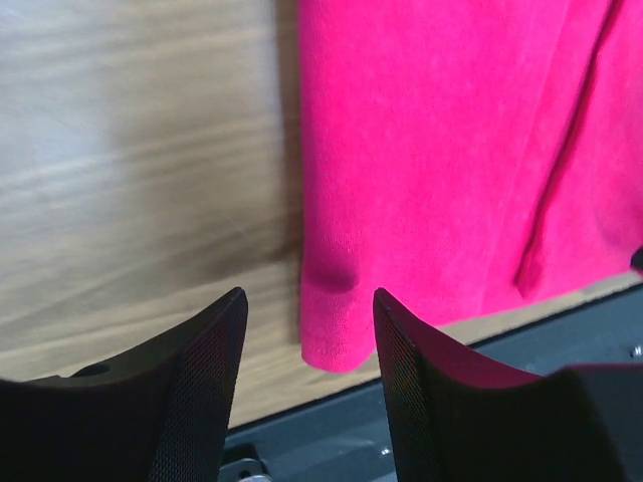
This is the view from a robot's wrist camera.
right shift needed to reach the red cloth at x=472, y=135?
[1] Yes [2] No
1
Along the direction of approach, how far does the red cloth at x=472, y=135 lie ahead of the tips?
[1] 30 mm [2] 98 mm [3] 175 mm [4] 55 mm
4
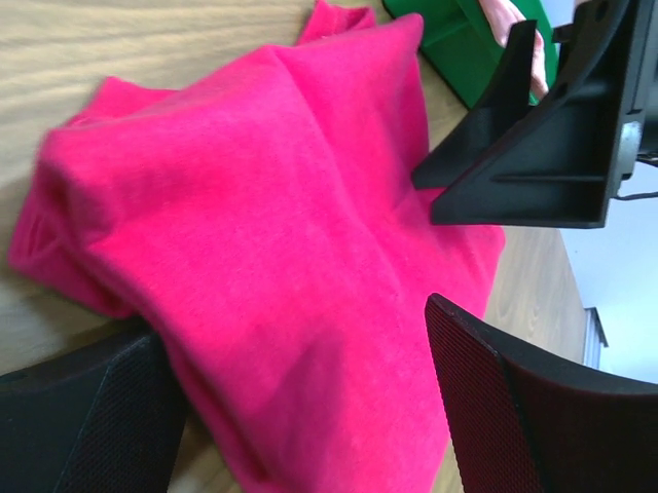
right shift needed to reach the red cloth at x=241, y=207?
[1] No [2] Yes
1
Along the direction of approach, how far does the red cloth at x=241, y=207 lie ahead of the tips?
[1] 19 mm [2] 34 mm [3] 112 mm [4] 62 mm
1
